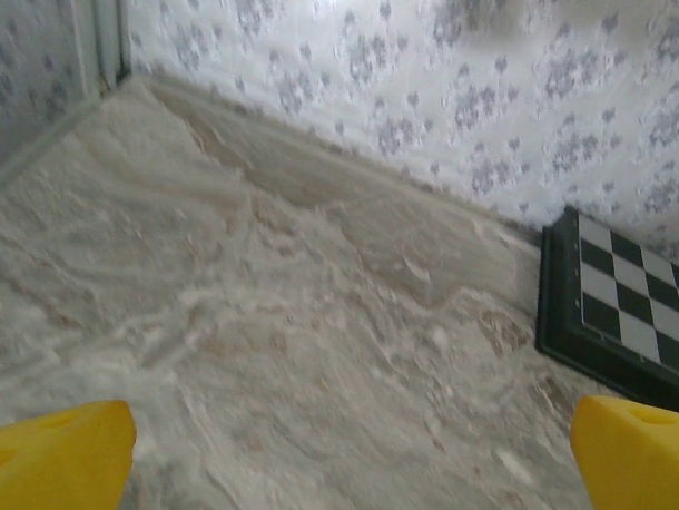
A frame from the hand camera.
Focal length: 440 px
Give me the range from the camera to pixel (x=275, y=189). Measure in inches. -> Roughly 16.4 inches.
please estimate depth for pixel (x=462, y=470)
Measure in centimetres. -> Estimated at 31.0 centimetres.
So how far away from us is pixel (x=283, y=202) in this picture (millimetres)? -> About 411 millimetres from the camera.
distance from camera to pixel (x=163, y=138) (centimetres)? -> It's roughly 41.1 centimetres from the lens.
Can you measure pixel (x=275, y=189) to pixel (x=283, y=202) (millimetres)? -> About 16 millimetres, straight-line.
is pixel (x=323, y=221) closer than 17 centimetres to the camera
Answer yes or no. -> No.
